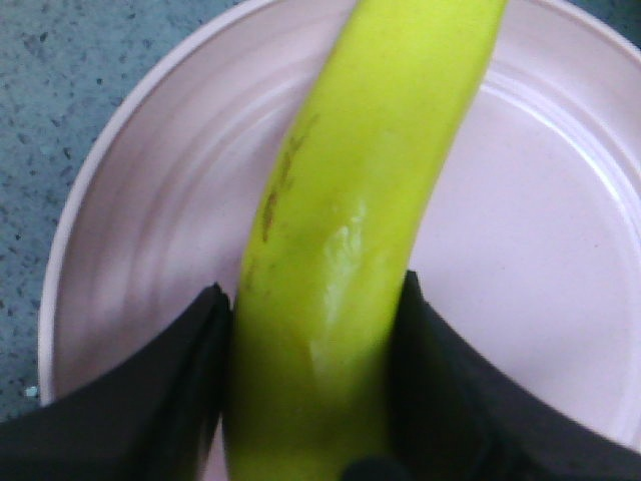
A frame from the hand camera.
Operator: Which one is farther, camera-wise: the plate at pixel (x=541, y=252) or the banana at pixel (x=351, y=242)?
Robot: the plate
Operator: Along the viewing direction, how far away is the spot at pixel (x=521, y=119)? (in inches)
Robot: 6.2 in
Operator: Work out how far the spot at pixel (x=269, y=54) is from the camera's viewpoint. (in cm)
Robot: 14.2 cm
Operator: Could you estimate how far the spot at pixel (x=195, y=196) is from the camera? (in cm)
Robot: 14.3 cm
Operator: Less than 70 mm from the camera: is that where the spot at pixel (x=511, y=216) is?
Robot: nope
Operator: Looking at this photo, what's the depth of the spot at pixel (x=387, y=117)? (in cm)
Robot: 11.3 cm
